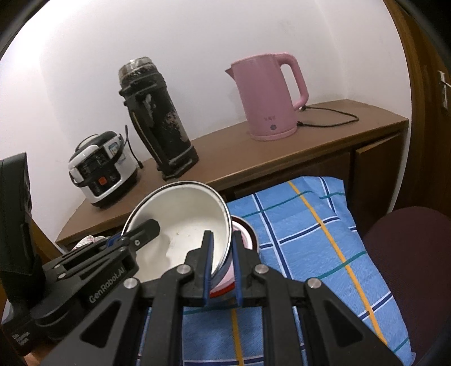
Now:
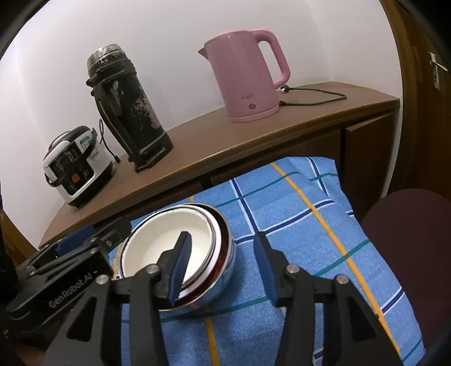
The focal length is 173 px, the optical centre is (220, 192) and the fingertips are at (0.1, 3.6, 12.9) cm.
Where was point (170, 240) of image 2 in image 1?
[195, 239]
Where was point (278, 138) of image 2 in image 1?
[295, 160]
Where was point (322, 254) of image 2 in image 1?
[326, 260]
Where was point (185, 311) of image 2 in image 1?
[214, 302]
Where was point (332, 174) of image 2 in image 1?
[340, 193]
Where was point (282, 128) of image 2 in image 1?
[299, 150]
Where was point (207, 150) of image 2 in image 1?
[231, 166]
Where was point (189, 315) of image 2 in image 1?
[216, 306]
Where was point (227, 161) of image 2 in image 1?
[250, 178]
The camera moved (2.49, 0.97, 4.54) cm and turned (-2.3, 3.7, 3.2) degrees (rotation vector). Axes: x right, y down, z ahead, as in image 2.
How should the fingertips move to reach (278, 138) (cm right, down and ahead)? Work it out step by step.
Match in image 1: (295, 160)
Lens distortion: small
Without the rotation = (295, 160) rotated by (2.3, -3.7, -3.2) degrees = (281, 150)
Shift in y = 150 - 138 = 12 px
Pixels from centre = 150 - 192 = -42 px
Depth = (focal length * move down - pixels from centre * move ahead) / shift = (173 * 0.97 - (-42) * 4.54) / 12 = (167.81 - (-190.68)) / 12 = 358.49 / 12 = 29.9 cm
Right of the camera: about 10.8 cm
Down from the camera: about -10.0 cm
Offset = (right, down, depth) - fingertips = (10.8, -10.0, 29.9) - (0.1, 3.6, 12.9) = (10.7, -13.6, 17.0) cm
If I closed now, would that point be between the fingertips? no
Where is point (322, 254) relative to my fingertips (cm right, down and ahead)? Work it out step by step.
Match in image 1: (326, 260)
Lens distortion: too large to triangulate
Estimated depth: about 15.5 cm
Right of the camera: about 11.1 cm
Down from the camera: about 6.7 cm
Offset = (right, down, depth) - fingertips = (11.1, 6.7, 15.5) - (0.1, 3.6, 12.9) = (11.0, 3.1, 2.6) cm
If I closed now, would that point be between the fingertips? no
